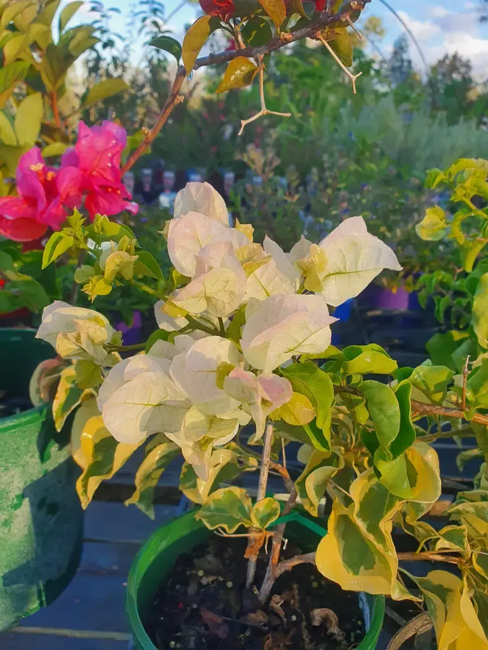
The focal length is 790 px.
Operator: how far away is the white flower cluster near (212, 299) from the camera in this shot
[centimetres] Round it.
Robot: 34 centimetres
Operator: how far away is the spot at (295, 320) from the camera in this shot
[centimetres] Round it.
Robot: 32 centimetres
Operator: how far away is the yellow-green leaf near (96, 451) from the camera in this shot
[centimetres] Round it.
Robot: 46 centimetres
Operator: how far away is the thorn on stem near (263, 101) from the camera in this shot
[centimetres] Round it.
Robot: 37 centimetres
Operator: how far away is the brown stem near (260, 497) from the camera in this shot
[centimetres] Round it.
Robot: 42 centimetres
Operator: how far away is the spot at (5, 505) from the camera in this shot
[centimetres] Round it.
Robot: 45 centimetres
